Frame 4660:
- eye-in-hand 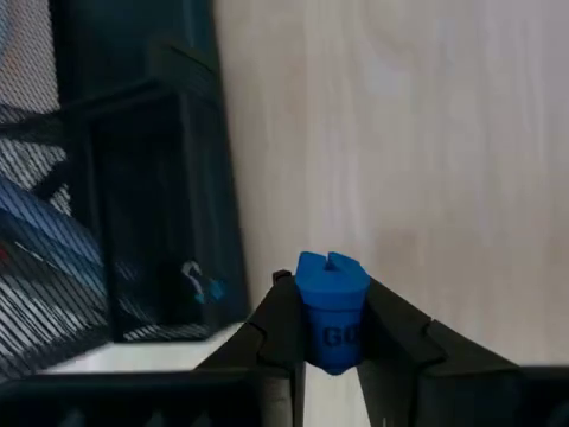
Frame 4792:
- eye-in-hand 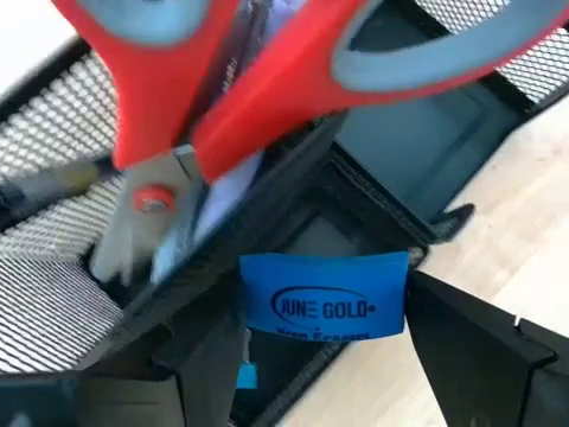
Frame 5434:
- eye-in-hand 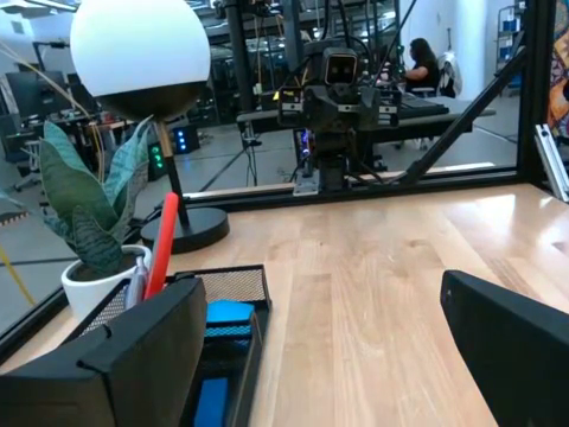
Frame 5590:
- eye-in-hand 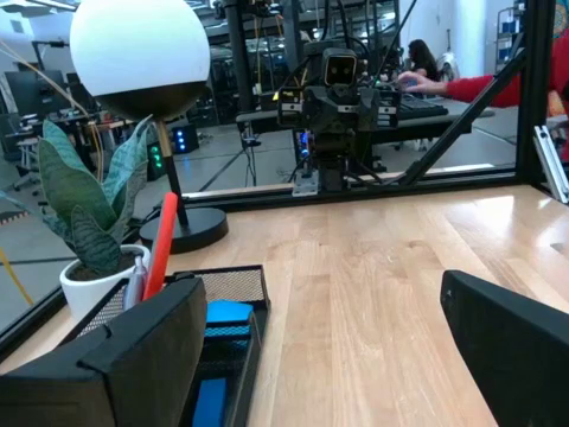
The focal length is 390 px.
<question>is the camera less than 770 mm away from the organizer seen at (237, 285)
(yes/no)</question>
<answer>yes</answer>
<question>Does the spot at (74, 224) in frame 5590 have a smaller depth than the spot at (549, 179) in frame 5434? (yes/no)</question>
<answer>yes</answer>
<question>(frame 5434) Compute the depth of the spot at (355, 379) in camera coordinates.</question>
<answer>317 mm</answer>
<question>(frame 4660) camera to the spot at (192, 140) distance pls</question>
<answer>183 mm</answer>
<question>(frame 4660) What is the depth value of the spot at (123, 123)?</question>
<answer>204 mm</answer>
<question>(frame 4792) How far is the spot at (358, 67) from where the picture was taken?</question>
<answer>81 mm</answer>
